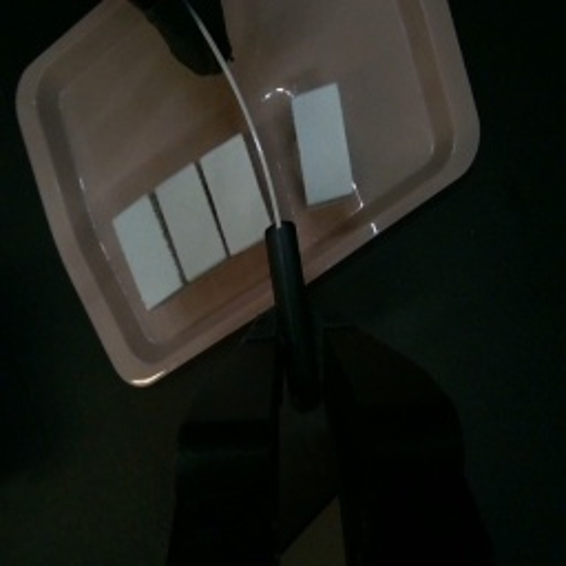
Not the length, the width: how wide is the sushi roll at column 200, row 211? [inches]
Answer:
About 0.8 in
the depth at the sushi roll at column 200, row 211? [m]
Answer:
About 0.146 m
